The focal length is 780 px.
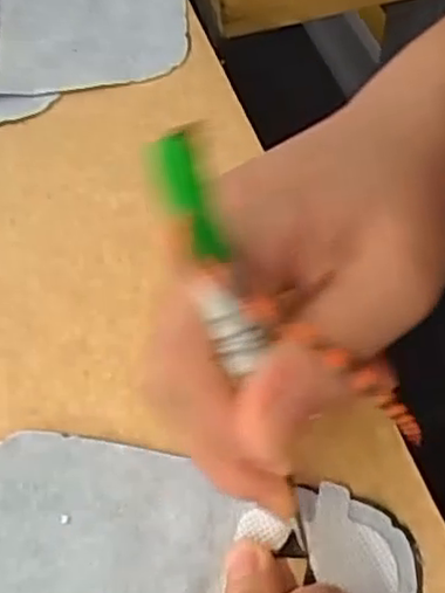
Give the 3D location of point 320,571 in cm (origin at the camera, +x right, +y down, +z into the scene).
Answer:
(2.6, 7.4, 21.1)

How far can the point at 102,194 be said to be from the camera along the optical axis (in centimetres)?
28.2

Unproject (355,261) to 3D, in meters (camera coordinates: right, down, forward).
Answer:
(0.032, -0.008, 0.184)

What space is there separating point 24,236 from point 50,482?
0.092 meters

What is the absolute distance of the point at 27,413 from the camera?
0.239 m

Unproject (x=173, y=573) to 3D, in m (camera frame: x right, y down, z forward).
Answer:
(-0.013, 0.074, 0.211)

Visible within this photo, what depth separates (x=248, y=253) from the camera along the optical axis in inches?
6.75

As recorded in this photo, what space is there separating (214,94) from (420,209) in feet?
0.452

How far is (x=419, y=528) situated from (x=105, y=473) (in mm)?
89

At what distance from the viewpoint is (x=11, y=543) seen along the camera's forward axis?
21.7 centimetres

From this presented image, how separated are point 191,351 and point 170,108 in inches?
6.13

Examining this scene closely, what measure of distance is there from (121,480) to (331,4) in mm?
260

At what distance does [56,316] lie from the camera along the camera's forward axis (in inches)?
10.11

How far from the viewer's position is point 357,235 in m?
0.183

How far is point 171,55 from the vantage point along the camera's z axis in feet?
1.045

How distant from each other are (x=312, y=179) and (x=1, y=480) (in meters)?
0.122

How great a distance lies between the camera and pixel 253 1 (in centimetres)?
36.2

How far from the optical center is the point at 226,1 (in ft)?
1.173
